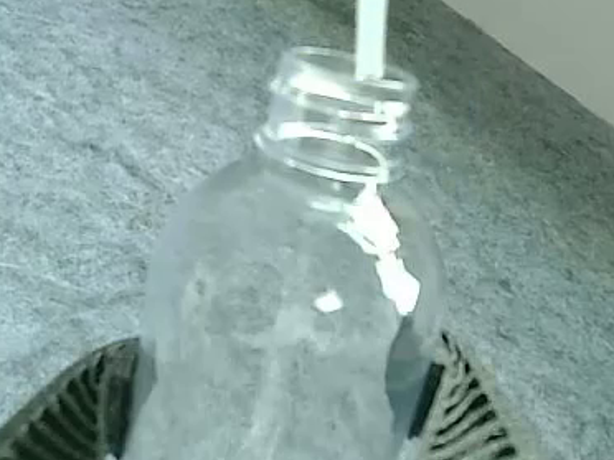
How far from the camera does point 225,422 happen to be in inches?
4.56

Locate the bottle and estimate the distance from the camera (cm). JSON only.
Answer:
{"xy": [274, 338], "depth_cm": 11.0}

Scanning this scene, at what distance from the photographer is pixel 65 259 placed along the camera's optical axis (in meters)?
0.24

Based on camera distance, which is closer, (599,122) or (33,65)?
(33,65)

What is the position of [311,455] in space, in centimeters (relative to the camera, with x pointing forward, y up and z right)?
(11.9, -3.6, 0.1)

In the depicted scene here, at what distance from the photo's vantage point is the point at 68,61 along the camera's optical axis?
11.97 inches

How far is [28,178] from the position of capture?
0.841 feet

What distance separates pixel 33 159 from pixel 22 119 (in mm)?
20

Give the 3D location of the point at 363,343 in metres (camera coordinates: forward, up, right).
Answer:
(0.112, -0.017, 0.008)

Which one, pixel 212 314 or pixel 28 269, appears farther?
pixel 28 269

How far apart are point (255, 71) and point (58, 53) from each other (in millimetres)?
91

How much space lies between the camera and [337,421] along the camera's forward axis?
117 mm

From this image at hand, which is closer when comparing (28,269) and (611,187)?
(28,269)

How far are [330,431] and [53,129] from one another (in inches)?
7.86

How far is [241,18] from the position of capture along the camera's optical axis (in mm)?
378

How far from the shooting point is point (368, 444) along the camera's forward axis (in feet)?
0.39

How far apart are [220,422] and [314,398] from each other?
1.5 cm

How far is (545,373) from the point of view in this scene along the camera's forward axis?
0.29 meters
